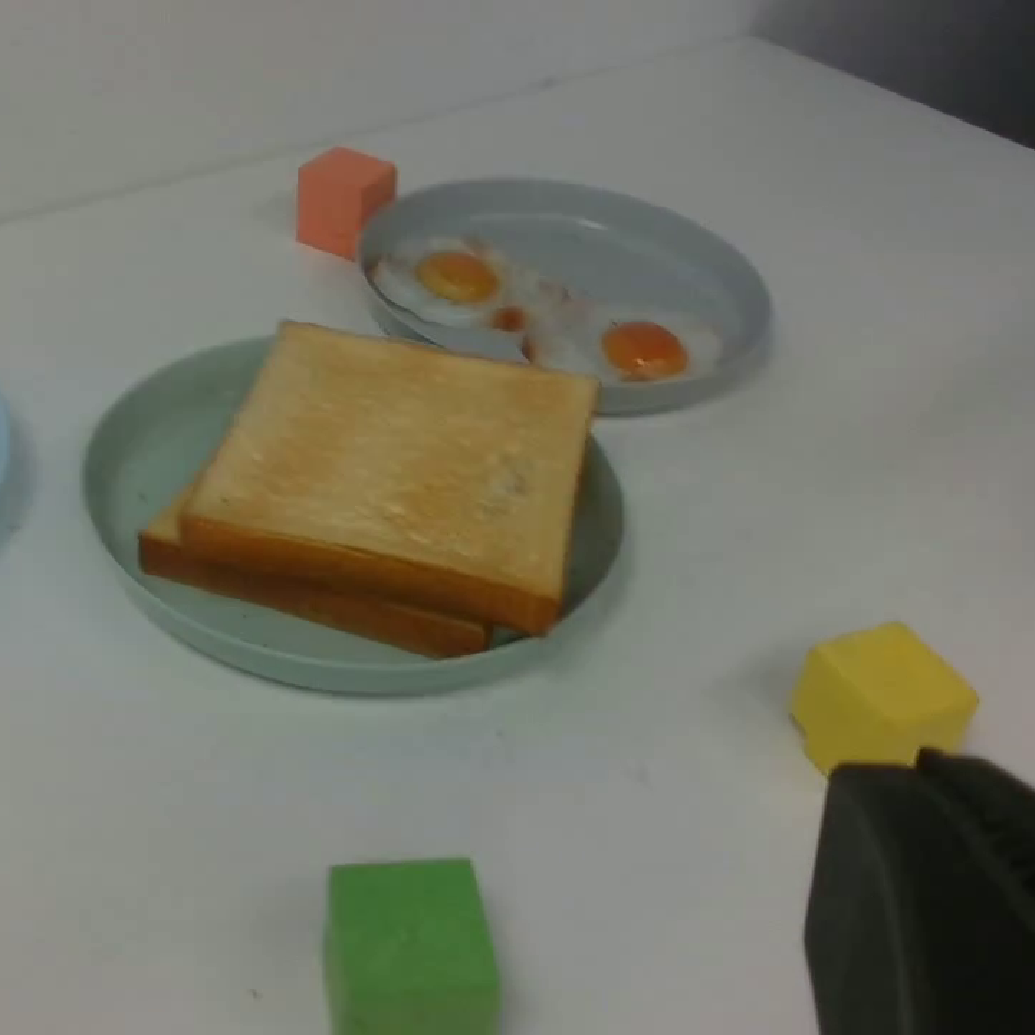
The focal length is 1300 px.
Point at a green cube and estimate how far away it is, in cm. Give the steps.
Position in the image: (408, 940)
Edge pixels: (324, 946), (493, 946)
Size in pixels = 493 − 324 = 169 px
True size ≈ 3.7 cm
Distance = focal length × true size / size in pixels = 1300 × 3.7 / 169 = 28.5 cm
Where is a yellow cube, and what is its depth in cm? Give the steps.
Position in the image: (880, 692)
Edge pixels: (793, 722), (962, 676)
Size in pixels = √((962 − 793)² + (722 − 676)²) = 175 px
True size ≈ 4.9 cm
Distance = focal length × true size / size in pixels = 1300 × 4.9 / 175 = 36.4 cm
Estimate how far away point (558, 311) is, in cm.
56.4
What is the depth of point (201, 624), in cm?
37.9
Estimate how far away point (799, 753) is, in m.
0.389
